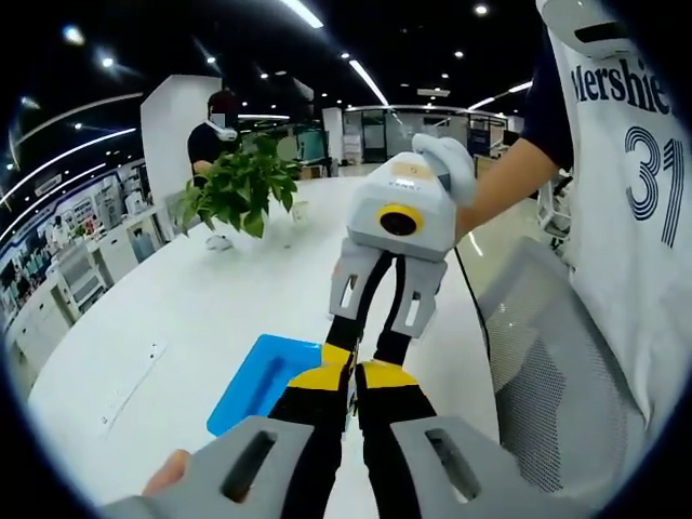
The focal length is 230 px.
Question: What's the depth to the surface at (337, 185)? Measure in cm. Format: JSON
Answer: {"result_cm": 144.8}

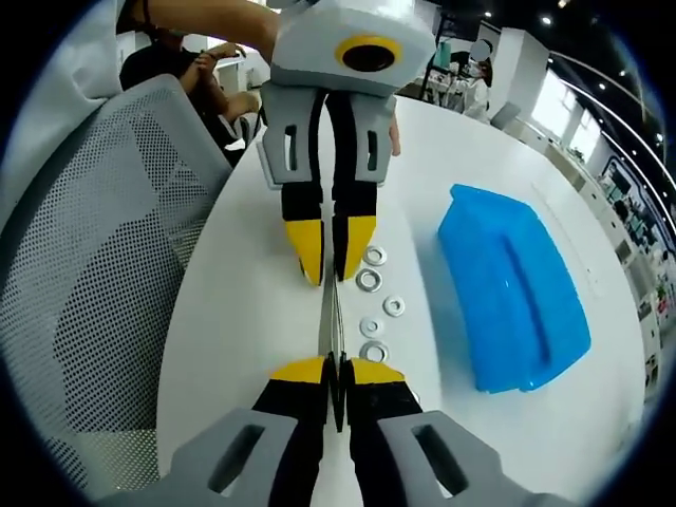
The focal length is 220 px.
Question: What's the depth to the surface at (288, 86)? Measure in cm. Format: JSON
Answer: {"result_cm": 9.5}

